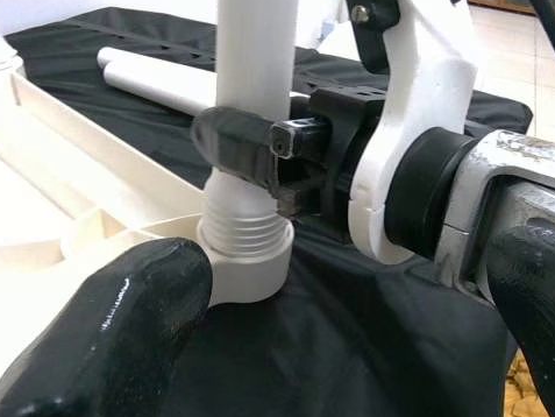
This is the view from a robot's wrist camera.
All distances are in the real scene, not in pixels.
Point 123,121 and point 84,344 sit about 36.5 cm from each other.
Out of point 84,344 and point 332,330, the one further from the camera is point 332,330.
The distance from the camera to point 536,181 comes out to 14.0 cm.
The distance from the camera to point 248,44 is 19.3 cm.
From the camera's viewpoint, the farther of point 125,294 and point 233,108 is point 233,108.
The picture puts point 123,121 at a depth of 40.0 cm.
